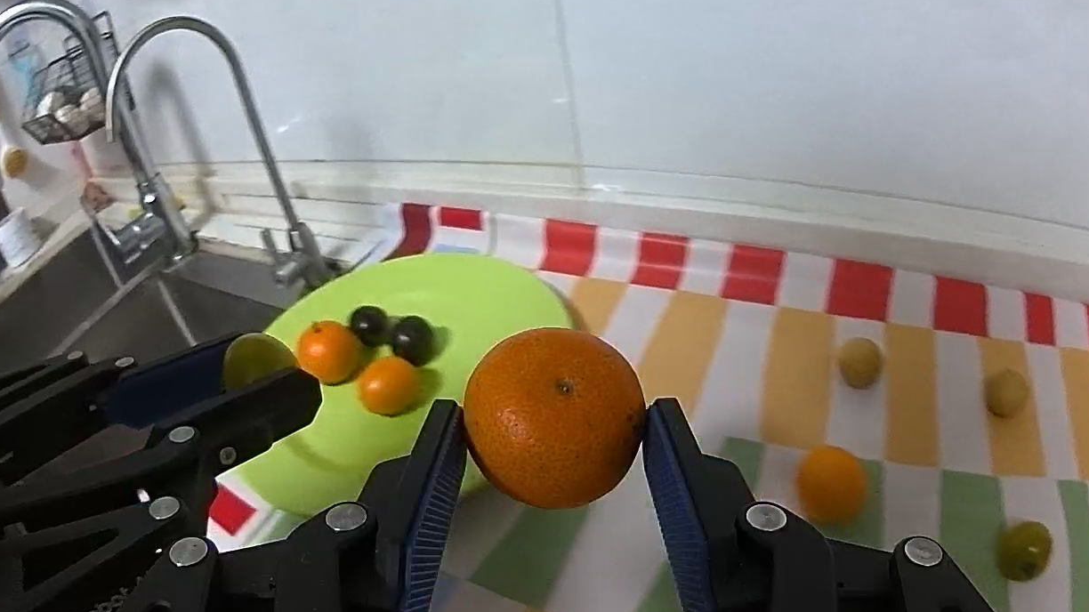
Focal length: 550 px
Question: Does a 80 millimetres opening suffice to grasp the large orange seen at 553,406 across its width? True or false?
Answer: true

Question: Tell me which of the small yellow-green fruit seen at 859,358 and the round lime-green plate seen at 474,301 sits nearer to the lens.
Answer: the small yellow-green fruit

